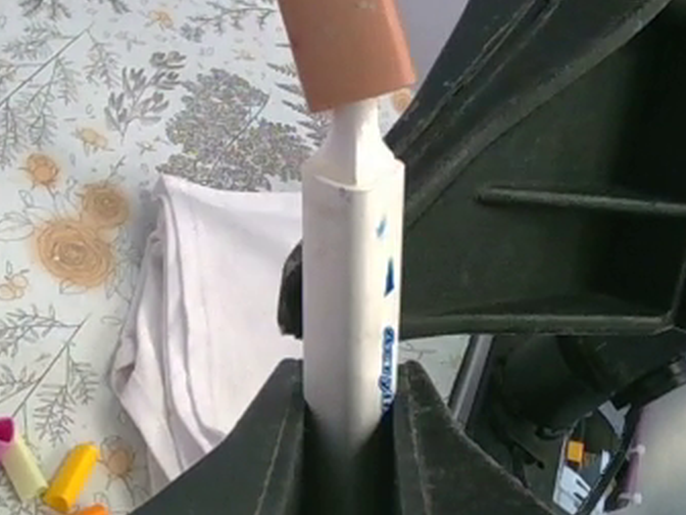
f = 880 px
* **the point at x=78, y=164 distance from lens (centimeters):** 51
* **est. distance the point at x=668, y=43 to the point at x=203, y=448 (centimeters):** 31
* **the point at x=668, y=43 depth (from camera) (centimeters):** 16
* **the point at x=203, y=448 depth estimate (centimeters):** 41
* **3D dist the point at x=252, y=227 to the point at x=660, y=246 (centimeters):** 36
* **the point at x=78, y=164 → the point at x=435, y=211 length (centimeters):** 41
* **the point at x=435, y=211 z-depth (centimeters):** 14
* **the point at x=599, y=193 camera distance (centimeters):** 16
